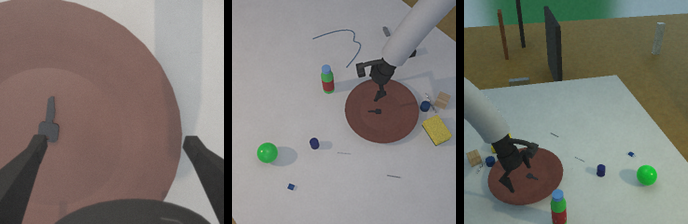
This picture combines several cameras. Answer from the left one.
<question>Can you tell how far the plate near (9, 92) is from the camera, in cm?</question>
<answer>16.9 centimetres</answer>
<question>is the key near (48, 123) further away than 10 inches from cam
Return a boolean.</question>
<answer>False</answer>
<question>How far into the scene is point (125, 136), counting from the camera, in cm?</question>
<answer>18.3 centimetres</answer>
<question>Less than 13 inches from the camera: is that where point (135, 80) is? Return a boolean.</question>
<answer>True</answer>
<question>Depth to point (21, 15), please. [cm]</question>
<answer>14.5 centimetres</answer>
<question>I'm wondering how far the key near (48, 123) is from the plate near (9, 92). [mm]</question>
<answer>48 millimetres</answer>
